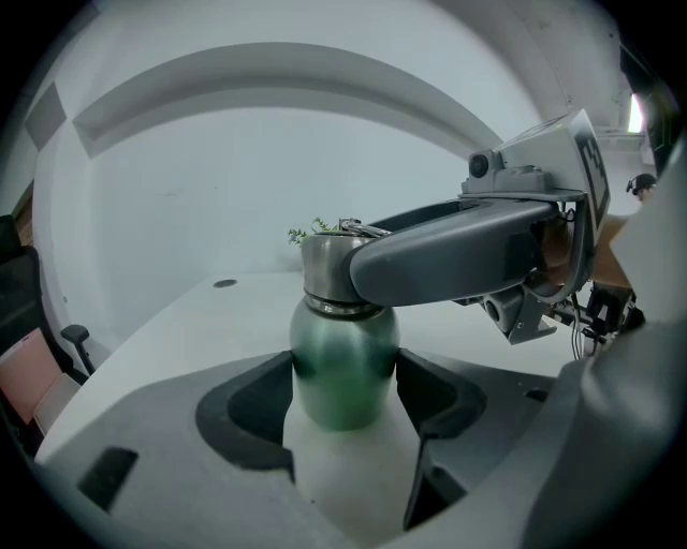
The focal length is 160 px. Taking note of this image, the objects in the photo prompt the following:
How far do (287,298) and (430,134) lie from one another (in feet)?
2.90

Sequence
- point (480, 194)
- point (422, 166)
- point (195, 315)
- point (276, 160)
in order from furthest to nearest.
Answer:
point (422, 166) → point (276, 160) → point (195, 315) → point (480, 194)

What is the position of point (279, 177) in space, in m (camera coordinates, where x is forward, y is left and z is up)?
(0.451, 0.204, 0.306)

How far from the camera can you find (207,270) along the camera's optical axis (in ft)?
1.49

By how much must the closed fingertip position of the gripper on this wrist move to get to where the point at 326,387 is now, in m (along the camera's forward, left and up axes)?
(-0.035, 0.017, -0.008)

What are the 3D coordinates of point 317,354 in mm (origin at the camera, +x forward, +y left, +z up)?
(72, 13, -39)

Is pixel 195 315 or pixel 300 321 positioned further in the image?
pixel 195 315

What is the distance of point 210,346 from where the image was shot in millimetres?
181

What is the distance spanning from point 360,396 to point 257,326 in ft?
0.74

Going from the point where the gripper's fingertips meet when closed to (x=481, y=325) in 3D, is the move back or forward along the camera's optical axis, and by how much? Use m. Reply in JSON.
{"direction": "forward", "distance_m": 0.132}

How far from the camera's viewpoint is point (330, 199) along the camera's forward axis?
517 mm

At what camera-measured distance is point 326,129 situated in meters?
0.44

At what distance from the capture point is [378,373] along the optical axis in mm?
76

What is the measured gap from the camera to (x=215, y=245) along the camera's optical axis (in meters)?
0.44

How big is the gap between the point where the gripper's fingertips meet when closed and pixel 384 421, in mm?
84

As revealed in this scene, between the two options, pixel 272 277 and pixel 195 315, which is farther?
pixel 272 277

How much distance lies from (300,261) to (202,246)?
13.32 inches

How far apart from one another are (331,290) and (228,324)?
10.47 inches

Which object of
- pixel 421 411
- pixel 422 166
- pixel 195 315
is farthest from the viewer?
pixel 422 166

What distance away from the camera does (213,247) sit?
44.2 centimetres

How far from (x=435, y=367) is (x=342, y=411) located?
0.06 m

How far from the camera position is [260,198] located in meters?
0.45

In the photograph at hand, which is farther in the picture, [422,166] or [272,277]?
[422,166]

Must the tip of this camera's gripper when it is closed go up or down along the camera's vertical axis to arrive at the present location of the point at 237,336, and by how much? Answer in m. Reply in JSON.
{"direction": "down", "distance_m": 0.043}

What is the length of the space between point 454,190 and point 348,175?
557 millimetres

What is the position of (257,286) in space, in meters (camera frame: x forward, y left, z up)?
(0.390, 0.226, -0.035)

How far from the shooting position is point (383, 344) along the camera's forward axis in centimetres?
7.4
